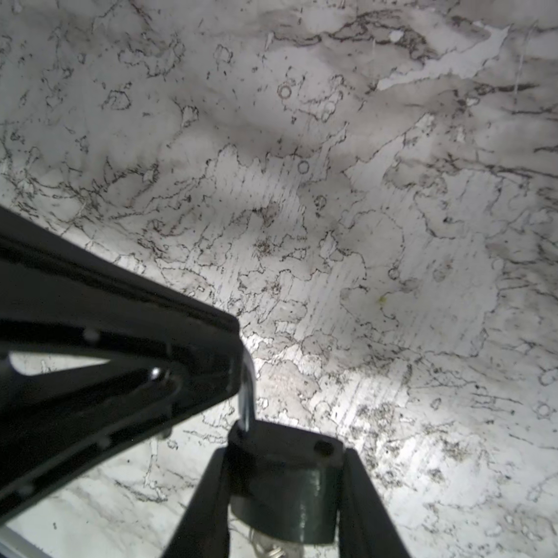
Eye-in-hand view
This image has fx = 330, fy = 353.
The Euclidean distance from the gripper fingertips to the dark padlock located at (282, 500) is 1.0 cm.
